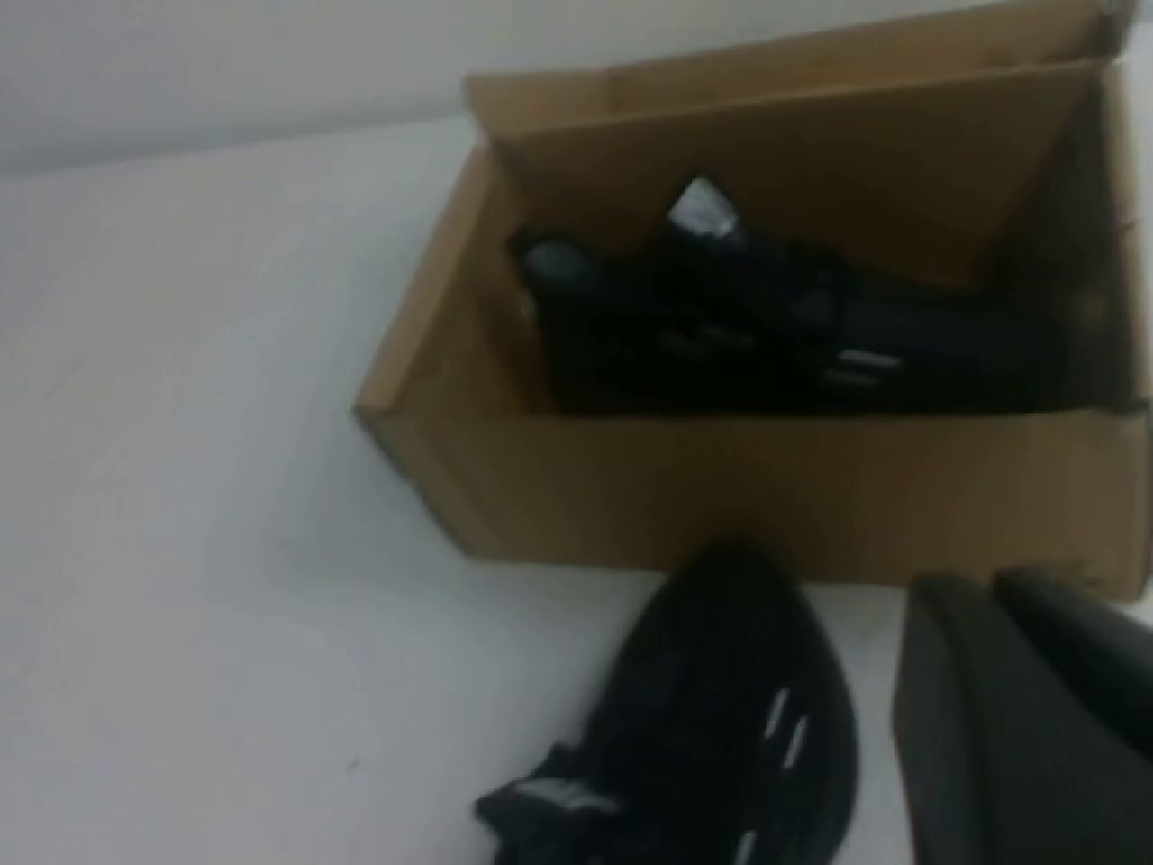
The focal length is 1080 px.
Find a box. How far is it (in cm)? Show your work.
Location: (757, 489)
Edge pixels: (404, 300), (1139, 300)
Span in pixels = 1139 − 404 = 735 px
Actual span ≈ 32.0 cm
Depth = focal length × actual span ÷ span in pixels = 1080 × 32.0 ÷ 735 = 47.0 cm
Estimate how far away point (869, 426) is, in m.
0.398
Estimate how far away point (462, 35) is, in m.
0.838
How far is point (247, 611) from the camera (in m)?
0.600
